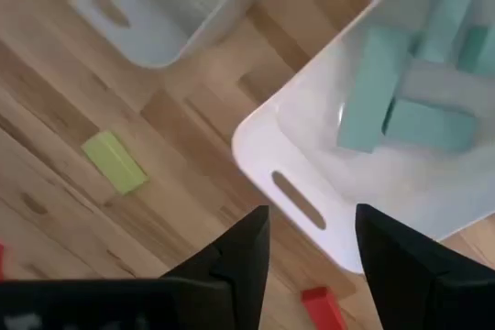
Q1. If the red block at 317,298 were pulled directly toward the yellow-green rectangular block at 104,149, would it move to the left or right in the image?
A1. Left

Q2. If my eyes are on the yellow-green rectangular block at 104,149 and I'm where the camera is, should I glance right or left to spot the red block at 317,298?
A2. Right

